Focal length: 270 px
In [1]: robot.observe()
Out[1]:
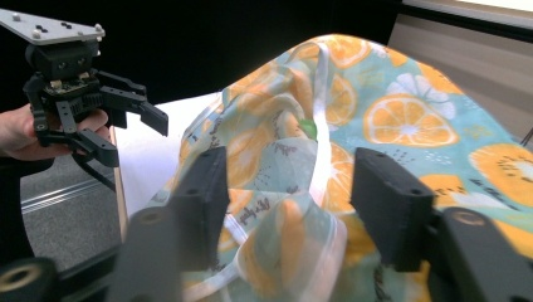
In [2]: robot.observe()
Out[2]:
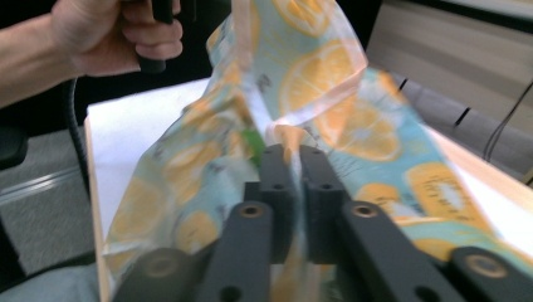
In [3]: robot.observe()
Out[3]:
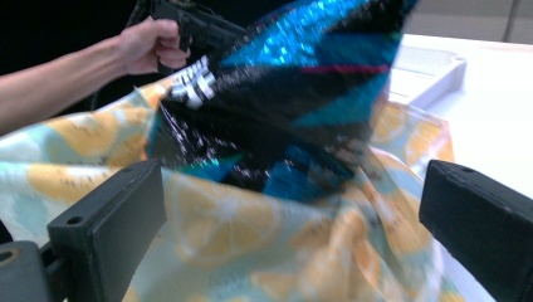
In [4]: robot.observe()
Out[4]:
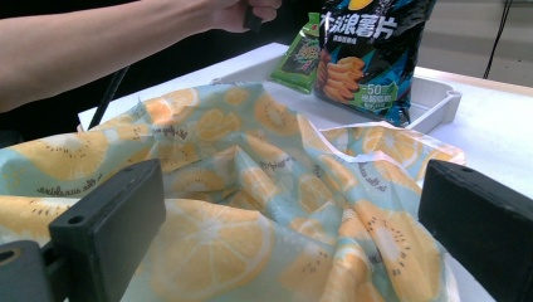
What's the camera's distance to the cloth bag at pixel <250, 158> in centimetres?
24.3
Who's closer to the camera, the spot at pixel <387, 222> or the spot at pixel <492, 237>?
spot at pixel <492, 237>
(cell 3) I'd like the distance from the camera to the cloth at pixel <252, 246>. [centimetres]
11.3
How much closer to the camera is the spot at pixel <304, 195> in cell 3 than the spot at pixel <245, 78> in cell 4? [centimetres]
36.7
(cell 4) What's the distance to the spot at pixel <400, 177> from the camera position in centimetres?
15.6
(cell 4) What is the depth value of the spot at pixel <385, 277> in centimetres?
12.6
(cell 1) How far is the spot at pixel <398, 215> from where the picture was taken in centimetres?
7.5
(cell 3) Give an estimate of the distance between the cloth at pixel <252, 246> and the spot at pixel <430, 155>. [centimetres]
14.3
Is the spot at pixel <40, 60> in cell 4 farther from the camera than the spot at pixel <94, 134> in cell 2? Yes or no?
No
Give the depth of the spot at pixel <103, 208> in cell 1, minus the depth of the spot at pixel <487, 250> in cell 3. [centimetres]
120.0
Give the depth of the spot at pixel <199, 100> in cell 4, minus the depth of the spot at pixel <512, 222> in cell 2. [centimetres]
-11.8
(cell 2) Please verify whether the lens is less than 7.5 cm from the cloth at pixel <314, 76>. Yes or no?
No
